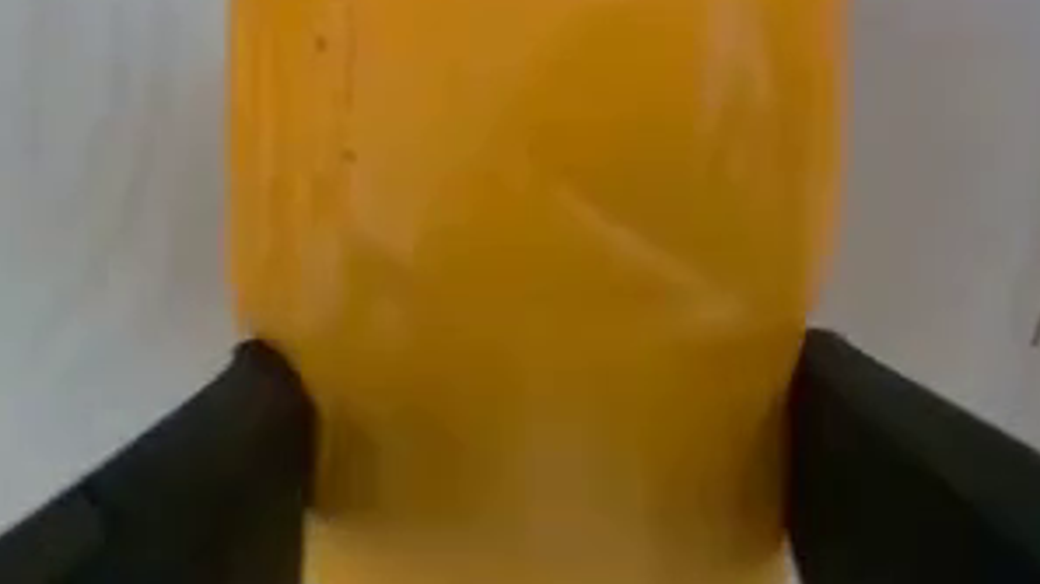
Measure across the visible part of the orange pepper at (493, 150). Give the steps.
True size ≈ 5.6 cm
Edges: (231, 142), (840, 162)
Size in pixels = √((840 - 231)² + (162 - 142)²) = 609 px
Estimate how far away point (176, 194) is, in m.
0.144
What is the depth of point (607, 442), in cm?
9.8
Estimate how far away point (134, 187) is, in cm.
14.4
